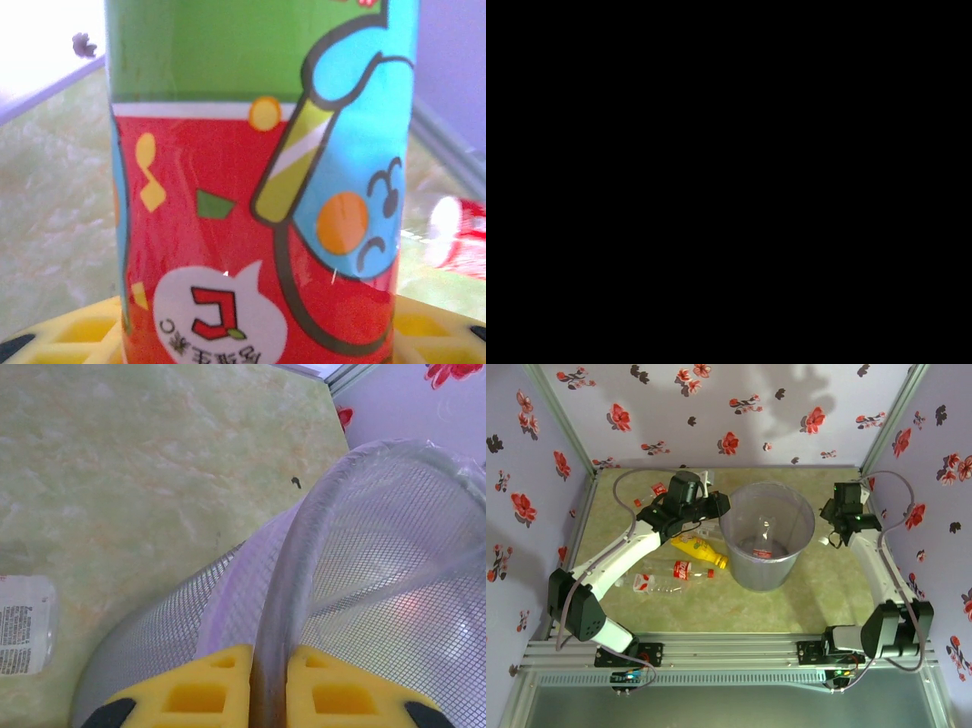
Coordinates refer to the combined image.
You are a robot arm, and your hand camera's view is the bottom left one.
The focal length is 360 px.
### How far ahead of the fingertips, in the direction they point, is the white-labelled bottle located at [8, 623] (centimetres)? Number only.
9.4

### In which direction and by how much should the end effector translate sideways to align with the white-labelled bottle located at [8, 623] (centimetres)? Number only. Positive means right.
-16.4

